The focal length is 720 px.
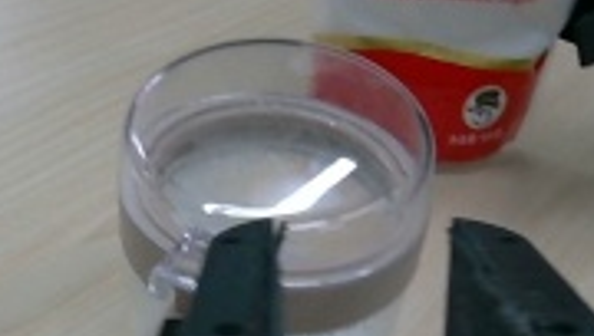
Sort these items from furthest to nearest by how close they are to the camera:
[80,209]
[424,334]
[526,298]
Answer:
[80,209] → [424,334] → [526,298]

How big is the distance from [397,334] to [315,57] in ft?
0.401

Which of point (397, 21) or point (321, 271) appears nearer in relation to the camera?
point (321, 271)

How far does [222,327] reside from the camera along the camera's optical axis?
7.8cm

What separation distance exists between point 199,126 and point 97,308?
0.112m

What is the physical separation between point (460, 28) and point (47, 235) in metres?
0.193

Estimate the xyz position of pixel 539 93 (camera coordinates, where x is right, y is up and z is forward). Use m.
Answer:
(0.146, 0.044, 0.435)

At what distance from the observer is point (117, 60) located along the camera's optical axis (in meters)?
0.414

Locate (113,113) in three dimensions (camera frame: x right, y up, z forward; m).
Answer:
(-0.093, 0.027, 0.369)

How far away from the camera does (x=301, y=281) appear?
154 millimetres

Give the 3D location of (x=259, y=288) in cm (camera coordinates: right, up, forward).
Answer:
(-0.5, -1.5, 8.8)

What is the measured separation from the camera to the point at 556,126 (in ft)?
1.332

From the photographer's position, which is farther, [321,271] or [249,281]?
[321,271]

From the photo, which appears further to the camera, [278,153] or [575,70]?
[575,70]

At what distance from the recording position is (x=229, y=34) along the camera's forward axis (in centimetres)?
45.9

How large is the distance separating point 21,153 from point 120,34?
13.3 cm

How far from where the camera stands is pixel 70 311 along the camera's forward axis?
259 millimetres

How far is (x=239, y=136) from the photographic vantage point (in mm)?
184

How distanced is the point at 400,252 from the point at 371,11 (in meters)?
0.167

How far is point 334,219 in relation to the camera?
0.533 ft

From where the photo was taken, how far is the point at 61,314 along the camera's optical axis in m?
0.257

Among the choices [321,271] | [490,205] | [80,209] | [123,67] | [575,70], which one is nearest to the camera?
[321,271]
